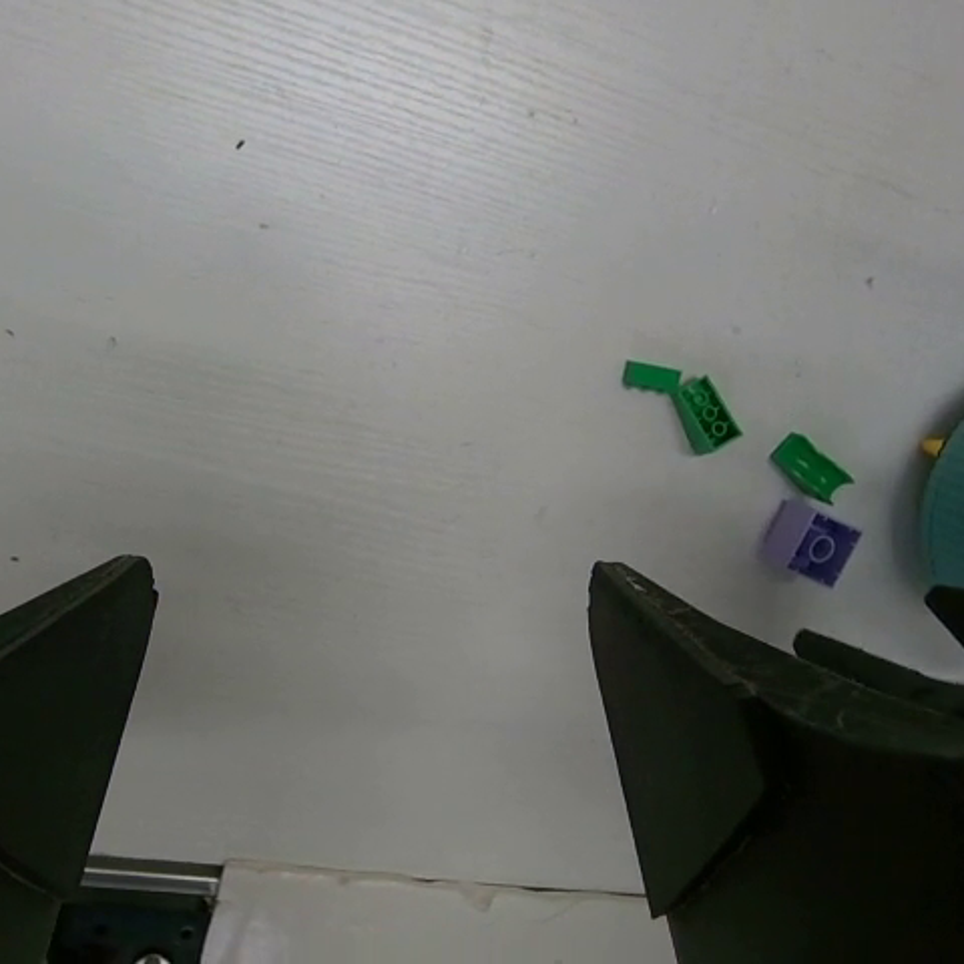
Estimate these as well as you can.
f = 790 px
Seen from the camera, in which direction would pushing the small green lego at (818, 476) sideways never bring it nearer to the small green brick at (643, 376): right or left? Right.
Does the small green brick at (643, 376) come before or after the image centre in a right-to-left scan? Before.
Pulling the small green lego at (818, 476) to centre it in the picture: is the leading edge its right or left side? Left.
